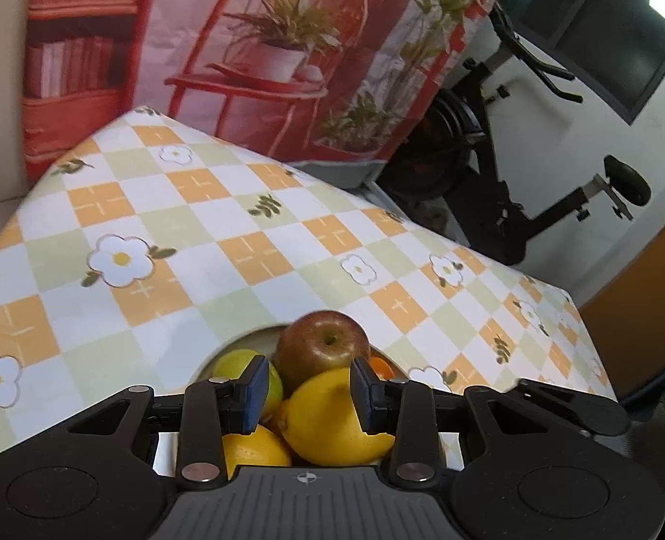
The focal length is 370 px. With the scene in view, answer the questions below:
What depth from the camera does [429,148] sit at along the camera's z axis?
134.9 cm

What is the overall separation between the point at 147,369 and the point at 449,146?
1327 mm

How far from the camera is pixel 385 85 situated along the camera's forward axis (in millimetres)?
1017

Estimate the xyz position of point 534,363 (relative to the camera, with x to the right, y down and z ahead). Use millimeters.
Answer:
(279, 125, 435)

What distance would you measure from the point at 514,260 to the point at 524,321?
893 millimetres

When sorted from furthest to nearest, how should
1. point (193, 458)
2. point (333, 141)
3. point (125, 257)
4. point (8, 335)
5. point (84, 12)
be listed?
1. point (333, 141)
2. point (84, 12)
3. point (125, 257)
4. point (8, 335)
5. point (193, 458)

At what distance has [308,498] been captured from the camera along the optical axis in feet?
0.17

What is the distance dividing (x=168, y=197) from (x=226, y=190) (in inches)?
2.70

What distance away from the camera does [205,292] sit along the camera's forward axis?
0.28m

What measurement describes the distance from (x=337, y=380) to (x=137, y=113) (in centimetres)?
43.8

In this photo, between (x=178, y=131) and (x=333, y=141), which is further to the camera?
(x=333, y=141)

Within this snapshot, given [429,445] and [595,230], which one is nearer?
[429,445]

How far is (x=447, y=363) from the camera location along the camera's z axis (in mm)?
358

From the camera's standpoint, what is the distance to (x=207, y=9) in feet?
1.68

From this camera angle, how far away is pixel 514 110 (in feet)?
4.39

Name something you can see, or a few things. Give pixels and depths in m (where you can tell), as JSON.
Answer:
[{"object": "exercise bike", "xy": [486, 195], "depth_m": 1.266}, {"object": "green fruit", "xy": [238, 367]}, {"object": "red apple", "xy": [323, 347], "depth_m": 0.223}]

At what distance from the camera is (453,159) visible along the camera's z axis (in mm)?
1312

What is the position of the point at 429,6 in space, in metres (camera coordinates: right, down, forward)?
(0.291, -0.756, 0.822)
